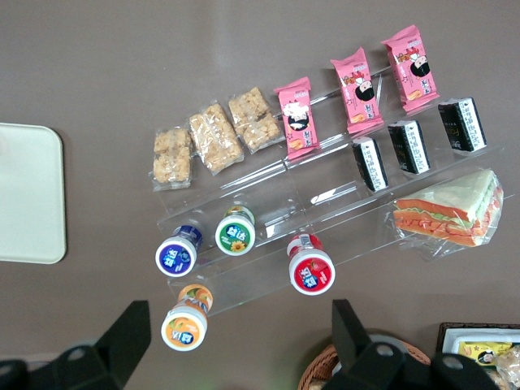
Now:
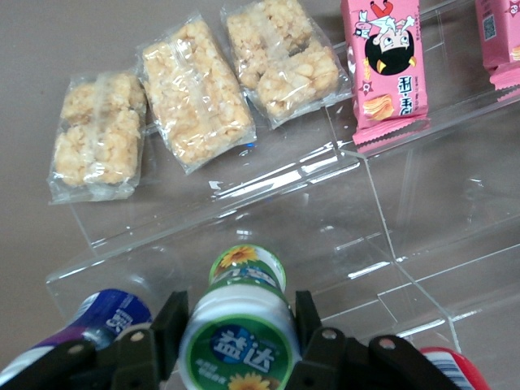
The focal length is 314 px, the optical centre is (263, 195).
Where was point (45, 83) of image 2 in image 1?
[141, 132]
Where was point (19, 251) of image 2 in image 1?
[128, 216]
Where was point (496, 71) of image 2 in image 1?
[348, 125]
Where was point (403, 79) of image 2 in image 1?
[305, 132]
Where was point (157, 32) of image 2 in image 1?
[194, 106]
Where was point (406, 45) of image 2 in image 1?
[305, 118]
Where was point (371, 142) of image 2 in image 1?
[295, 158]
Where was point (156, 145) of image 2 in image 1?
[196, 161]
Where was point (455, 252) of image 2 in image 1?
[348, 209]
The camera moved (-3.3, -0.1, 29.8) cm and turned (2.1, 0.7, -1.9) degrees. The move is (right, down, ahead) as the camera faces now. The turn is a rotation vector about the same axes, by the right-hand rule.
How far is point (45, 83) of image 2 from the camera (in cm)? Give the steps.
Same point in image 1: (141, 132)
Lens distortion: small
Without the rotation = (141, 132) rotated by (-2.1, -0.7, 1.9) degrees = (139, 140)
Disparity in x = 139 - 45 = 94 px
Pixels from centre = 139 - 263 = -124 px
Depth = (focal length * move right - pixels from centre * move ahead) / disparity = (314 * (-3.3) - (-124) * 29.8) / 94 = (-1036.2 - (-3695.2)) / 94 = 2659 / 94 = 28.3 cm
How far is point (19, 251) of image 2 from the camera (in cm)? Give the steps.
Same point in image 1: (128, 216)
Lens distortion: small
Without the rotation = (128, 216) rotated by (-2.1, -0.7, 1.9) degrees = (122, 223)
Disparity in x = 122 - 19 = 103 px
Pixels from centre = 122 - 263 = -141 px
Depth = (focal length * move right - pixels from centre * move ahead) / disparity = (314 * (-3.3) - (-141) * 29.8) / 103 = (-1036.2 - (-4201.8)) / 103 = 3165.6 / 103 = 30.7 cm
